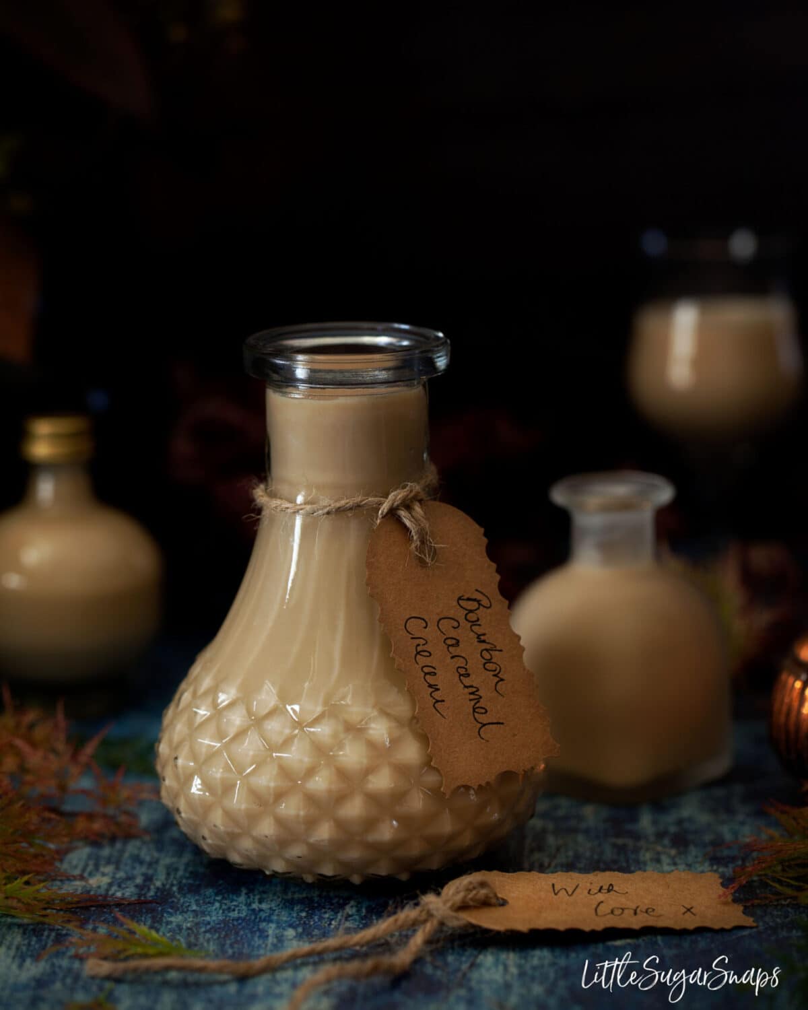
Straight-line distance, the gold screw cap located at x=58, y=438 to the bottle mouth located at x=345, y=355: 17.0 centimeters.
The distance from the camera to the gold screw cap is 61.7 centimeters.
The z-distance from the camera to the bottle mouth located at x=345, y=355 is 47.9 centimeters.
